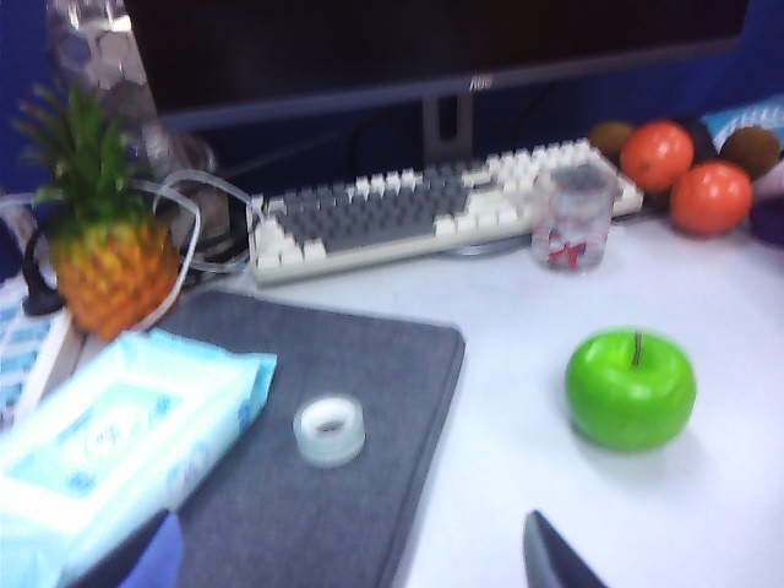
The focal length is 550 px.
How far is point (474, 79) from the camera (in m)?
0.55
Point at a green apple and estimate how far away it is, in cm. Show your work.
Pixel: (630, 379)
Edges: (630, 330), (630, 448)
Size in pixels = 448 − 330 = 118 px
Actual size ≈ 7.5 cm
Distance from the camera = focal length × actual size / size in pixels = 550 × 7.5 / 118 = 35.0 cm
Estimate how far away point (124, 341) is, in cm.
40.5
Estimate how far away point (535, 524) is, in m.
0.09
